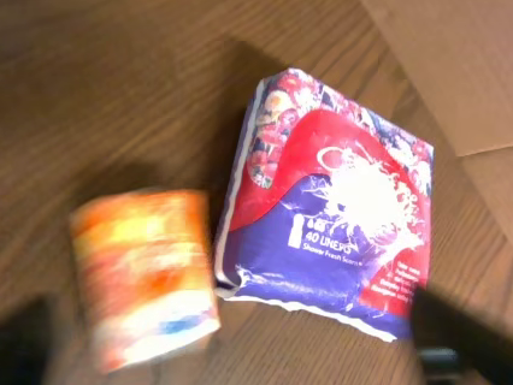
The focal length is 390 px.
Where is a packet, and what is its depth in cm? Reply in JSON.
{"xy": [324, 235], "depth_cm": 20.0}
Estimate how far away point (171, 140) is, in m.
0.23
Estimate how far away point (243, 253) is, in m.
0.19
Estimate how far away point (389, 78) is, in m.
0.34
